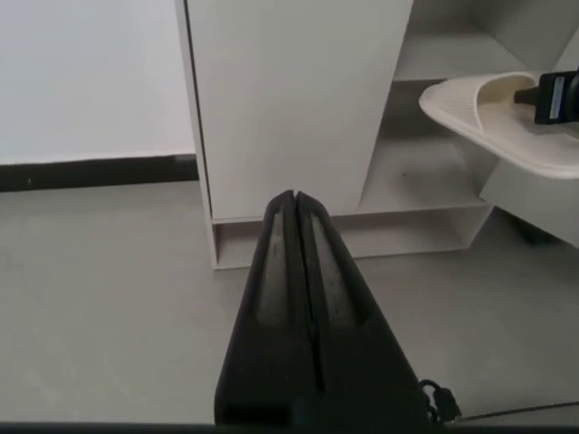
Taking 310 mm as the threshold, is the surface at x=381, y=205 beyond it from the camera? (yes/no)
yes

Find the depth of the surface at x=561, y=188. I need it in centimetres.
53.3 cm

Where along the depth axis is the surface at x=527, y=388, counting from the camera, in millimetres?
584 mm

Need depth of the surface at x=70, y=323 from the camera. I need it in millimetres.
580 mm

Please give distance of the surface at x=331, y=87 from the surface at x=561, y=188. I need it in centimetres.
33.7 cm

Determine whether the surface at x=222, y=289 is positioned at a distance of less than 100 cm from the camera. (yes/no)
yes

